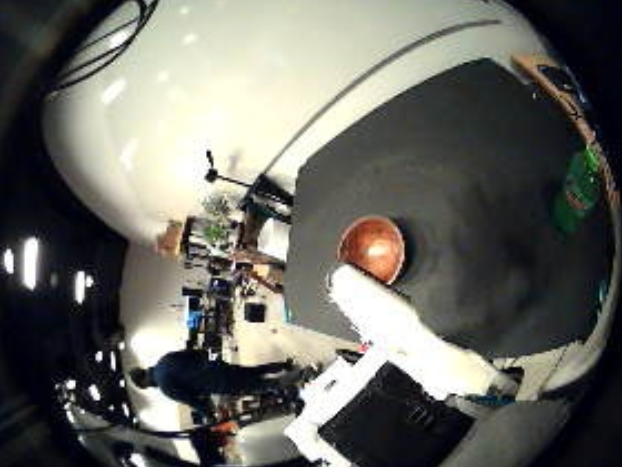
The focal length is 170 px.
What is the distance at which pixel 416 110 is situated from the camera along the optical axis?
456mm

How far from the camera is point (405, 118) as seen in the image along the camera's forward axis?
19.29 inches

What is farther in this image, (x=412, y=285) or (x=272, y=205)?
(x=272, y=205)

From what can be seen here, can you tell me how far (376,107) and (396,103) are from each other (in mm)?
112

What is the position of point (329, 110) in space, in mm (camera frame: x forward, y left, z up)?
(702, -86, 589)

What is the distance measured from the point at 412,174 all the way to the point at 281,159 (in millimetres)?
851

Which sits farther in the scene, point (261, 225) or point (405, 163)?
point (261, 225)

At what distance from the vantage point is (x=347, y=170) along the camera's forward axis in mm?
674

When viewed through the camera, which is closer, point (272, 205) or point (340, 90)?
point (340, 90)

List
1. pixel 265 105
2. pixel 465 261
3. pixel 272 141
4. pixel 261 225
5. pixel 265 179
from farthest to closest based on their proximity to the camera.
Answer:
pixel 261 225
pixel 265 179
pixel 272 141
pixel 265 105
pixel 465 261

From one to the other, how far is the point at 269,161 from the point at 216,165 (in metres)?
0.42

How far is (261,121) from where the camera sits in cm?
78.1

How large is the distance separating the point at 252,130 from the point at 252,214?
0.85 metres

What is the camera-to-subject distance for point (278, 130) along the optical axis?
0.83m

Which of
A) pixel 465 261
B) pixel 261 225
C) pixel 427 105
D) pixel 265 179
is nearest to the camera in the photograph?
pixel 465 261

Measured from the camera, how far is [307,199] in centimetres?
86.1

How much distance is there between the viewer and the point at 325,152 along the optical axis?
86.5 cm

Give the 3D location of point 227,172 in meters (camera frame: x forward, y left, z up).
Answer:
(1.181, 0.631, 0.467)

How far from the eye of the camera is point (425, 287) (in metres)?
0.33

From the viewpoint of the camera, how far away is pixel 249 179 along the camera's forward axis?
125.2cm

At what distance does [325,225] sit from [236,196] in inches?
45.07

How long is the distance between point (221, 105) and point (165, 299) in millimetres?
5816

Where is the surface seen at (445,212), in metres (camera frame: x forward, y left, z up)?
(0.334, -0.317, 0.053)
